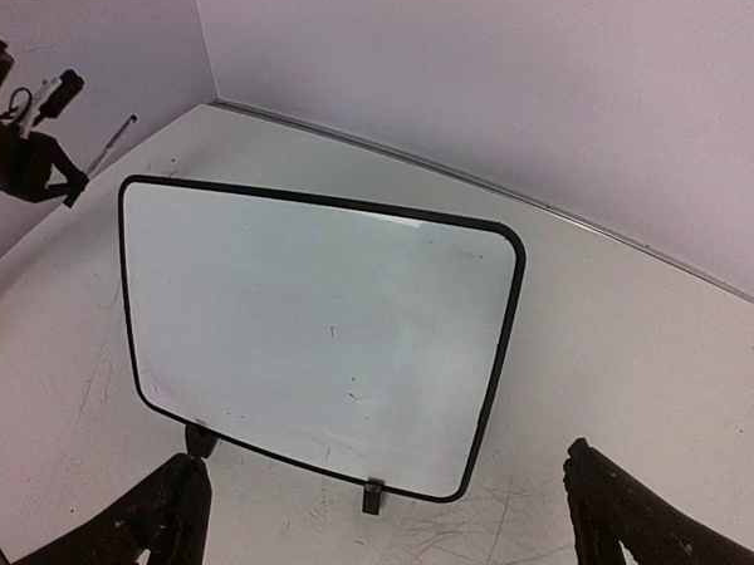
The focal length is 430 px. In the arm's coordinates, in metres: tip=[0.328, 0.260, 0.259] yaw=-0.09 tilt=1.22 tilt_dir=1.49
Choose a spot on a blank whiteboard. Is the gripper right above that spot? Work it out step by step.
Blank whiteboard: at (329, 332)
Where the gripper would land: (390, 561)
Offset right in the image ≈ -0.038 m
Offset up in the image ≈ 0.131 m
Image right, in the arm's axes = (cos(yaw), sin(yaw)) = (cos(-0.09), sin(-0.09)) = (0.996, -0.090)
Image up, in the arm's axes = (-sin(yaw), cos(yaw)) = (0.090, 0.996)
Move = offset right · image right + offset up · image up = -0.038 · (0.996, -0.090) + 0.131 · (0.090, 0.996) = (-0.026, 0.134) m
Goal = tip + move = (0.328, 0.260) + (-0.026, 0.134) = (0.302, 0.394) m
Distance to move = √((-0.026)² + 0.134²) = 0.136 m
Lined up (within 0.02 m)? 0.136 ≥ 0.02, so no
